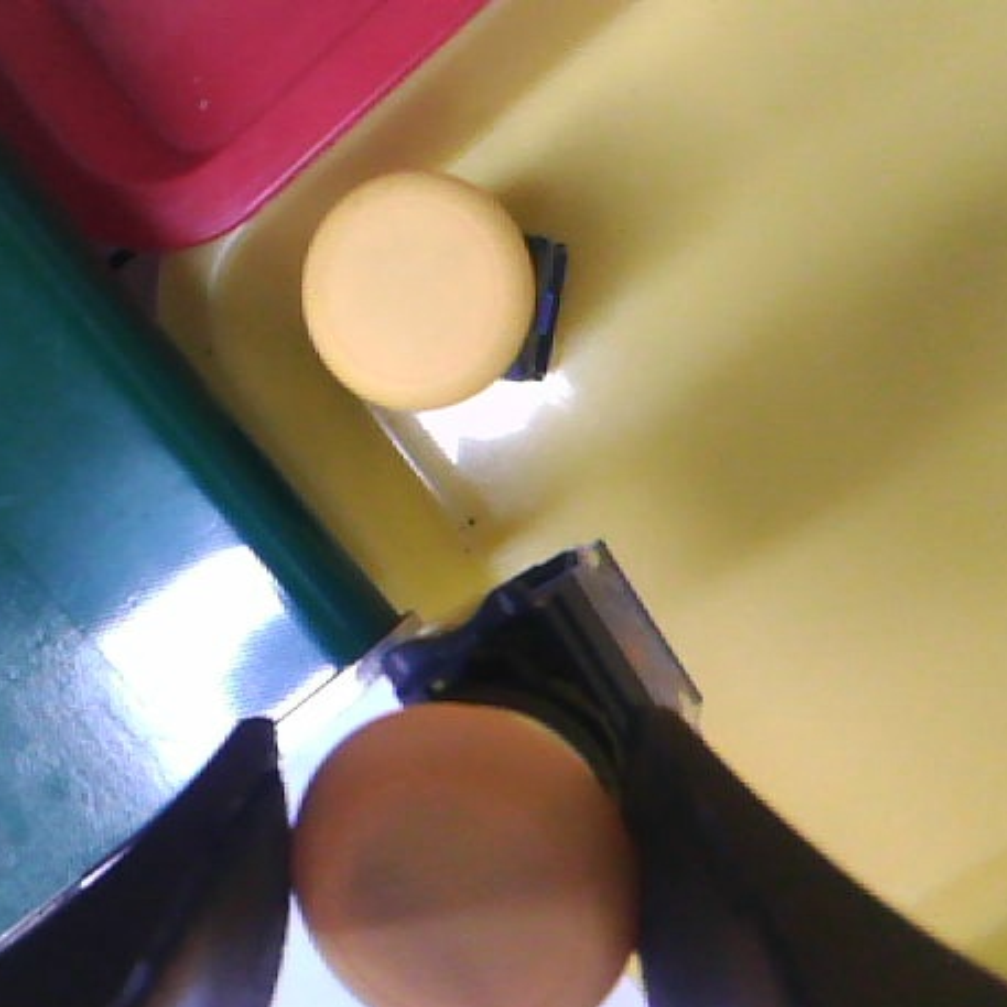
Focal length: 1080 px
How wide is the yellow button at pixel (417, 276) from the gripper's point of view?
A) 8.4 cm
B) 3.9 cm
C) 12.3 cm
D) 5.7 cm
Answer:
B) 3.9 cm
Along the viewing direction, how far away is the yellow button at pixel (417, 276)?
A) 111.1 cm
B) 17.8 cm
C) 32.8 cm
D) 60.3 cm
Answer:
B) 17.8 cm
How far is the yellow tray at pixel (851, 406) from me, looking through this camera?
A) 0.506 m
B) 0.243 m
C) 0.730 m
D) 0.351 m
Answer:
B) 0.243 m
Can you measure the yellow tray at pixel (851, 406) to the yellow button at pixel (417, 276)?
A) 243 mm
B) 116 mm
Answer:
B) 116 mm
